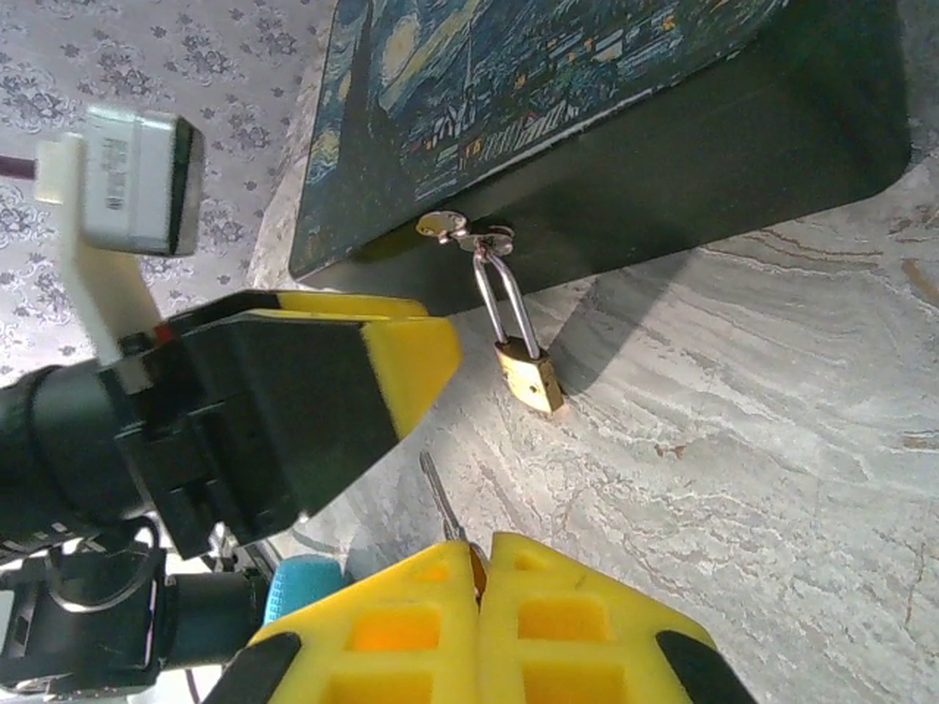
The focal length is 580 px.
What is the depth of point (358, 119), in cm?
26.2
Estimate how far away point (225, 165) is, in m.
0.654
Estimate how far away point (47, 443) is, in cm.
17.0
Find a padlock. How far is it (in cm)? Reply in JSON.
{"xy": [525, 365], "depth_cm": 23.1}
